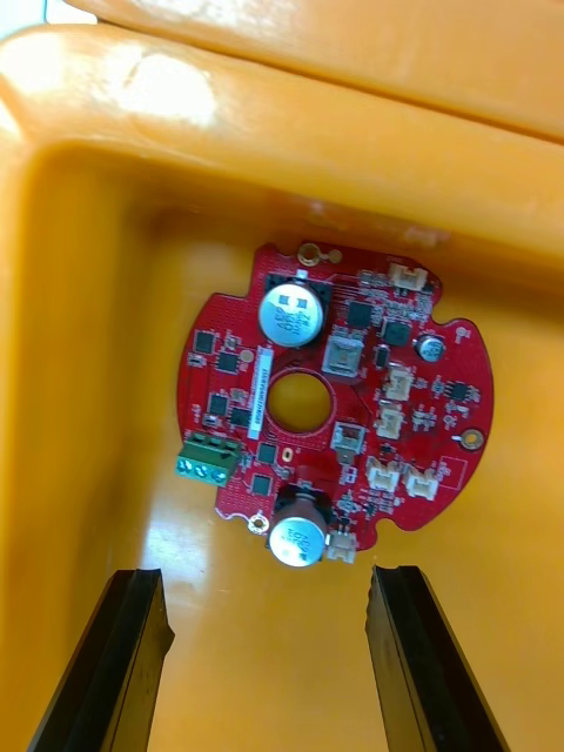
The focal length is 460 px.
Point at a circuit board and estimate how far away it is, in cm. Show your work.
Location: (410, 414)
Opposite edges: (180, 371), (490, 420)
Apparent span = √((490 − 180)² + (420 − 371)²) = 314 px
Actual span ≈ 9.1 cm
Distance from the camera = focal length × actual span / apparent span = 460 × 9.1 / 314 = 13.3 cm
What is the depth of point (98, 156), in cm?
7.2
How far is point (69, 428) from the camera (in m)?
0.107
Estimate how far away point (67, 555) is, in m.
0.123
